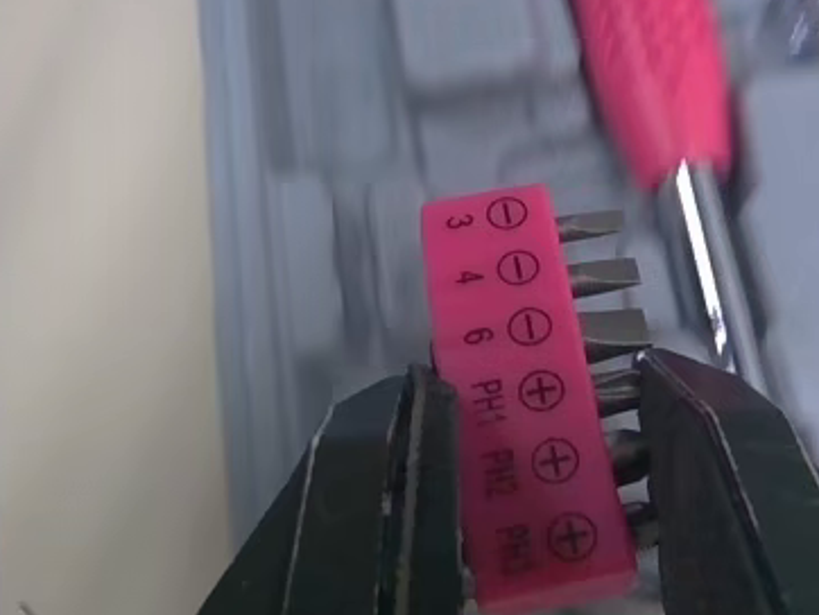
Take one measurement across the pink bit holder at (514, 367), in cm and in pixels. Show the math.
True span ≈ 4.7 cm
Edges: (481, 194), (560, 607)
Span in the image = √((560 - 481)² + (607 - 194)²) = 420 px
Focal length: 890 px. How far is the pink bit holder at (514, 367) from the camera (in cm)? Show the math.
Distance from the camera = focal length · true span / span in the image = 890 · 4.7 / 420 = 10.0 cm
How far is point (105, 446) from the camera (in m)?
0.148
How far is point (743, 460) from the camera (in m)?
0.072
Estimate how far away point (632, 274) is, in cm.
10.8
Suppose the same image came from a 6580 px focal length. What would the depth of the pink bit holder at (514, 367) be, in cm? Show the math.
Distance from the camera = focal length · true span / span in the image = 6580 · 4.7 / 420 = 73.6 cm
